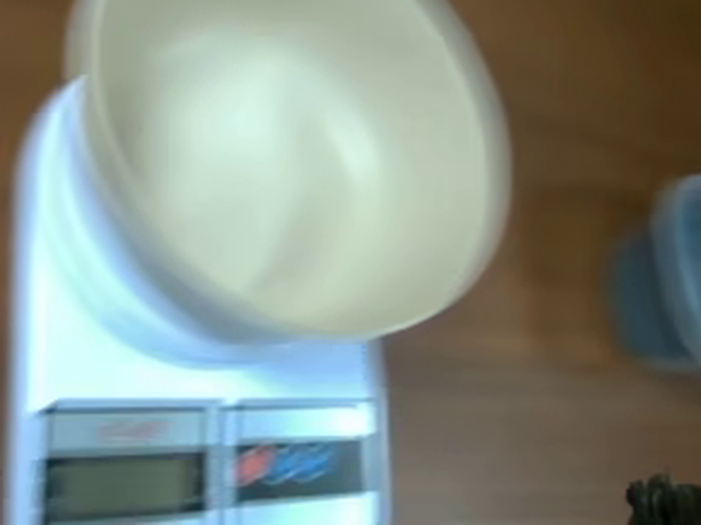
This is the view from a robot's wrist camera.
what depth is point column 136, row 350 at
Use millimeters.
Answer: 290 millimeters
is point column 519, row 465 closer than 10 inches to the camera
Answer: nope
